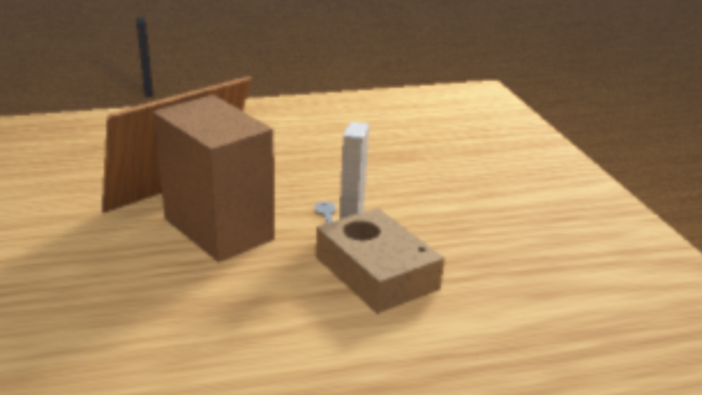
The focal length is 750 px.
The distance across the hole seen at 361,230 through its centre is 3.1 cm.
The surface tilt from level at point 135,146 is 68 degrees.
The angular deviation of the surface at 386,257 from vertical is 90 degrees.
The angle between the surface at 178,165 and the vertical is 0 degrees.
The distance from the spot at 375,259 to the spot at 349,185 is 8.5 cm.
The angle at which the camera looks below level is 29 degrees.
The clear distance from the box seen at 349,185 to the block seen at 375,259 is 0.7 cm.
